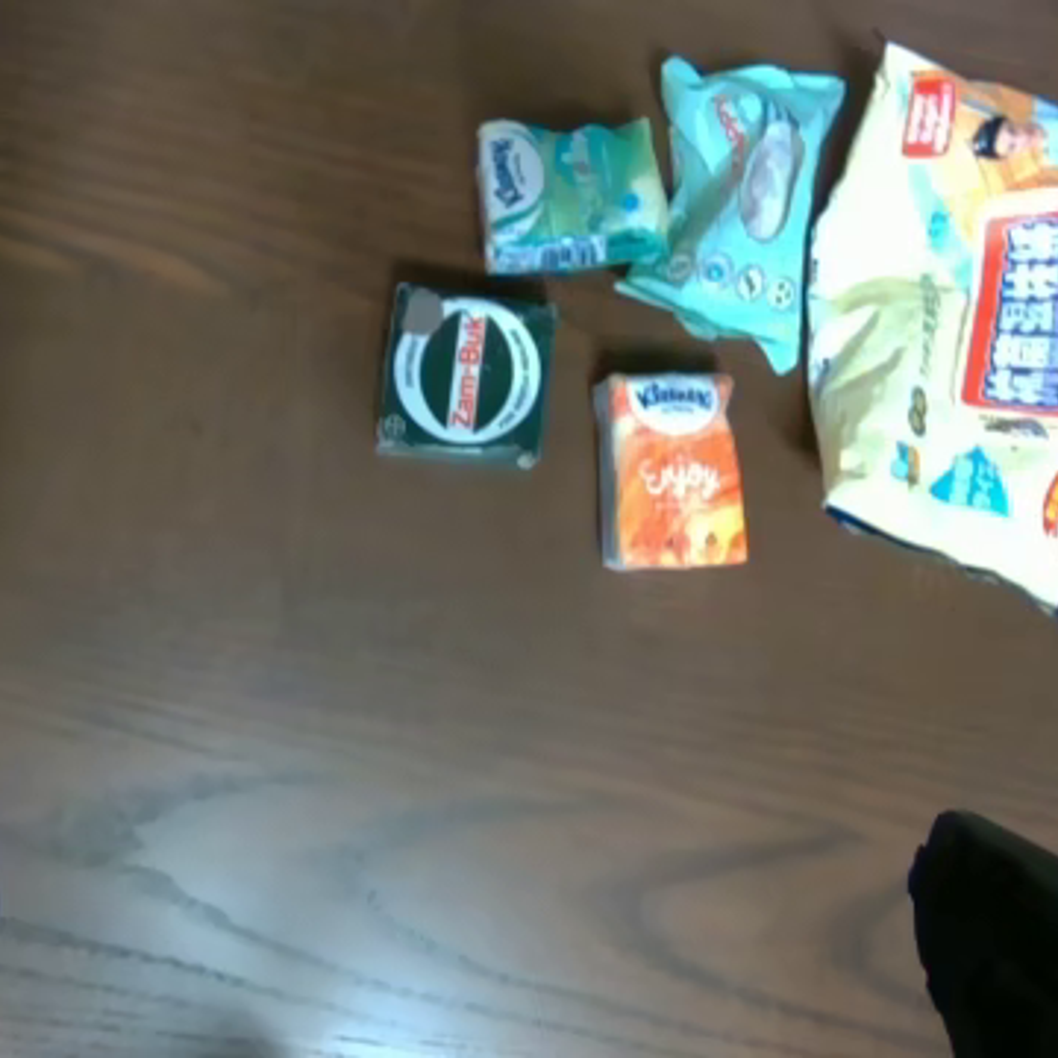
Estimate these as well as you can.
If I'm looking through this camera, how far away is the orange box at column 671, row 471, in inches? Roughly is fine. about 14 in
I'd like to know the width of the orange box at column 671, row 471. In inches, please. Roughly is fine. about 2 in
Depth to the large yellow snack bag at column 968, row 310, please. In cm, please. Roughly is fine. about 38 cm
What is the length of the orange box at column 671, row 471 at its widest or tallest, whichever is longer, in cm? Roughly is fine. about 7 cm
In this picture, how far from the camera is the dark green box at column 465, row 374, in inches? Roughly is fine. about 14 in
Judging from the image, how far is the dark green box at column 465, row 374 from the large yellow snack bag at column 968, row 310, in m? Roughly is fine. about 0.21 m
